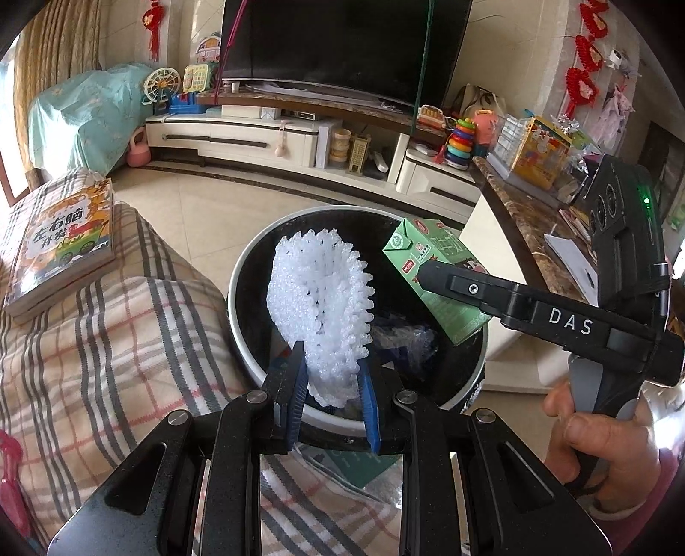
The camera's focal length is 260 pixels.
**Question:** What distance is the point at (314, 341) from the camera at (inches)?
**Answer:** 4.1 inches

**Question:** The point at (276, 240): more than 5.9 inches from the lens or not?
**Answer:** yes

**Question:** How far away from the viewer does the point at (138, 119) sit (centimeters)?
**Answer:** 109.6 centimeters

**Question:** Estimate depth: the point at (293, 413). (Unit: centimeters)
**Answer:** 7.6 centimeters

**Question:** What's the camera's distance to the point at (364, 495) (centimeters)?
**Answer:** 12.9 centimeters

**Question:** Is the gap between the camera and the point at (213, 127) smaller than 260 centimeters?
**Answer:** yes

